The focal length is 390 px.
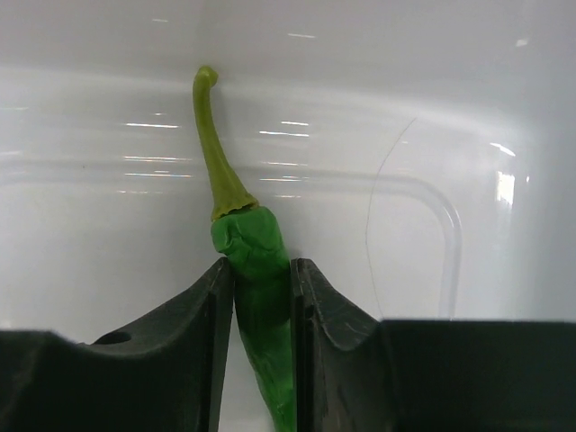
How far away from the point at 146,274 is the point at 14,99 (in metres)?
0.07

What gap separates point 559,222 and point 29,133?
0.669 ft

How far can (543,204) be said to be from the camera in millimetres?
161

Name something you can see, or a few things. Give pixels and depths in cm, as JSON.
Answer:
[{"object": "green chili", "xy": [257, 256], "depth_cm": 13.2}]

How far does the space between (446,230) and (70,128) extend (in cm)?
15.0

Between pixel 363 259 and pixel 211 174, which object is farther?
pixel 363 259

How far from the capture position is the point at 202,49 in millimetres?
136

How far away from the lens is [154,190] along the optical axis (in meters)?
0.14

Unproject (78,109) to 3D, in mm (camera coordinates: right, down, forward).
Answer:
(-72, -37, 133)

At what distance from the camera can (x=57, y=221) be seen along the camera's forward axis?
0.453ft

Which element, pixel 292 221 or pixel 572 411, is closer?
pixel 572 411

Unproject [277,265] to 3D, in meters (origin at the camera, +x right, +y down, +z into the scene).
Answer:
(-0.004, 0.017, 0.134)

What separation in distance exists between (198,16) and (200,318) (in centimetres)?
10.4

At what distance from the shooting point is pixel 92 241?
14.1 cm

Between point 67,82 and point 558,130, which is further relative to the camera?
point 558,130

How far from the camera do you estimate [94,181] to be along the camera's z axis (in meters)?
0.14

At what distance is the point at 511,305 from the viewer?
0.561 ft

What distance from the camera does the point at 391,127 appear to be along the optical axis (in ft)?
0.50
